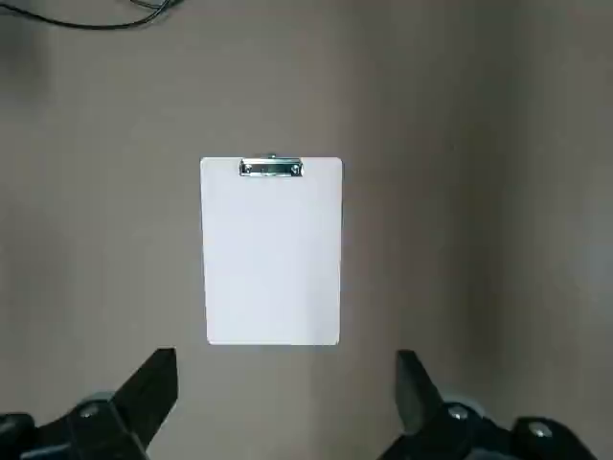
The image puts the surface at [46, 90] at a depth of 57 centimetres.
From the look of it, the surface at [15, 251] is 60 centimetres from the camera.
The estimated depth of the surface at [514, 402] from the camera is 64 centimetres.
